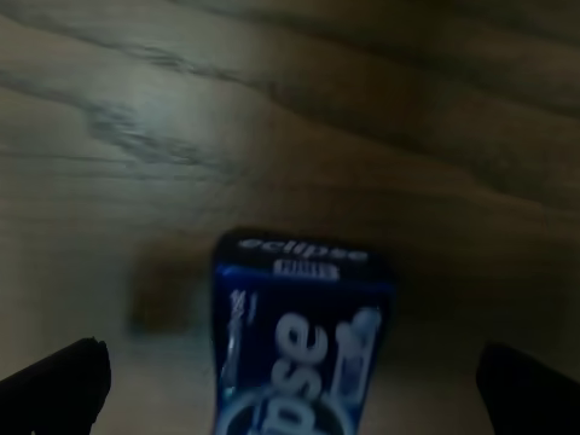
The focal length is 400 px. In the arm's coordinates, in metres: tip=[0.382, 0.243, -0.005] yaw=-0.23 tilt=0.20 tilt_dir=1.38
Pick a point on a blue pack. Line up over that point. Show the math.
Blue pack: at (300, 344)
Going straight down, the gripper lands at: (298, 342)
Gap right in the image: about 0.001 m
Gap up in the image: about 0.009 m
Image right, in the arm's axes = (cos(yaw), sin(yaw)) = (cos(-0.23), sin(-0.23)) = (0.974, -0.228)
Image up, in the arm's axes = (-sin(yaw), cos(yaw)) = (0.228, 0.974)
Move = gap right * image right + gap up * image up = 0.001 * (0.974, -0.228) + 0.009 * (0.228, 0.974) = (0.003, 0.009) m
Goal = tip + move = (0.382, 0.243) + (0.003, 0.009) = (0.385, 0.252) m
Distance to move = sqrt(0.003^2 + 0.009^2) = 0.009 m
Lined up before the move (within 0.02 m)? 0.009 < 0.02, so yes
